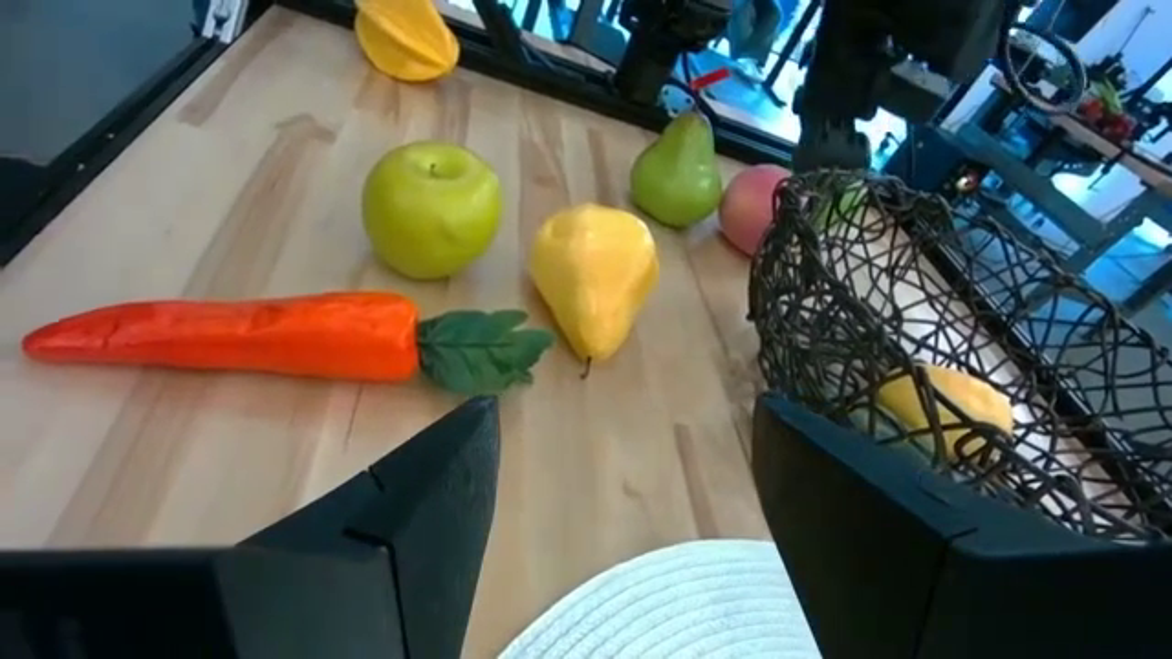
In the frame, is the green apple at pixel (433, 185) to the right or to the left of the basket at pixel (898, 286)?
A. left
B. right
A.
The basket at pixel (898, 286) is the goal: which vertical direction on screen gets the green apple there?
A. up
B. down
B.
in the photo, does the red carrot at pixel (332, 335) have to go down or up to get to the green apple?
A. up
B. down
A.
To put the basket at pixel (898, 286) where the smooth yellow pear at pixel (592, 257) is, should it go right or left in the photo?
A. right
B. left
B.
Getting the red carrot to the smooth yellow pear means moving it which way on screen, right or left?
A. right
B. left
A.
